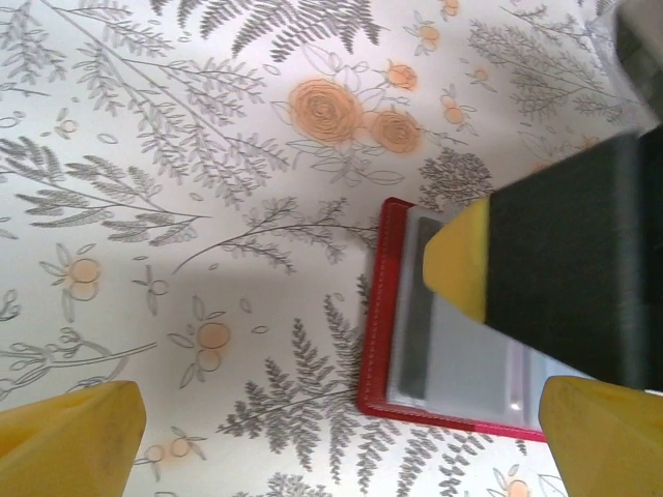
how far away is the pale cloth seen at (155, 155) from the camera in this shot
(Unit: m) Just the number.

0.185

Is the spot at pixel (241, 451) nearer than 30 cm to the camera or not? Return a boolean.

true

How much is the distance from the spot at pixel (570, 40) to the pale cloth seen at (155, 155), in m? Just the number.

0.299

